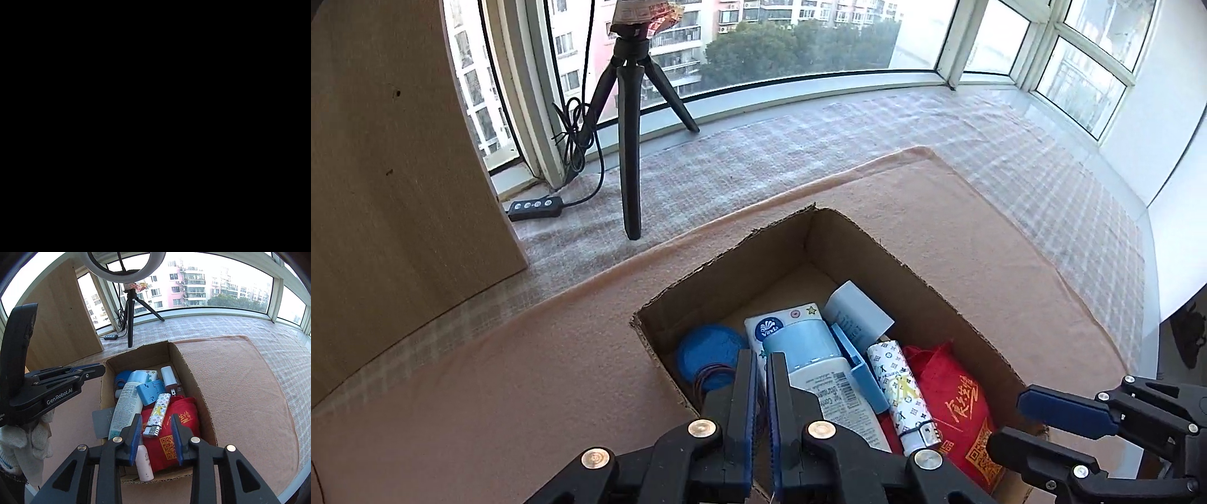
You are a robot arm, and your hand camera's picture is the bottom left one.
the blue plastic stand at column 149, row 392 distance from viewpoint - 20 centimeters.
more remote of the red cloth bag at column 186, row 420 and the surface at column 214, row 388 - The surface at column 214, row 388.
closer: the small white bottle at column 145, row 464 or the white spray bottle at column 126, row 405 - The small white bottle.
